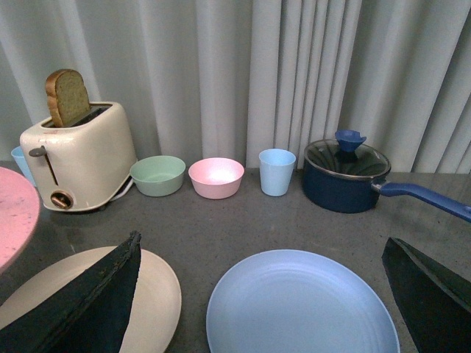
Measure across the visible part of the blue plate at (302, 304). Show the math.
Physical size ≈ 22.0 cm
Edge pixels: (209, 301), (381, 301)
Size in the image = 381 − 209 = 172 px
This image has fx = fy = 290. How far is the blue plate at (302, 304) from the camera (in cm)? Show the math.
Distance from the camera = focal length × physical size / size in the image = 290 × 22.0 / 172 = 37.1 cm
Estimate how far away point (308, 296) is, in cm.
40.3
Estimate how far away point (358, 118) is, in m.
0.68
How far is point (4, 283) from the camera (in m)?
0.42
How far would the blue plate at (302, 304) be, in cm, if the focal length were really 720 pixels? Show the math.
Distance from the camera = focal length × physical size / size in the image = 720 × 22.0 / 172 = 92.1 cm
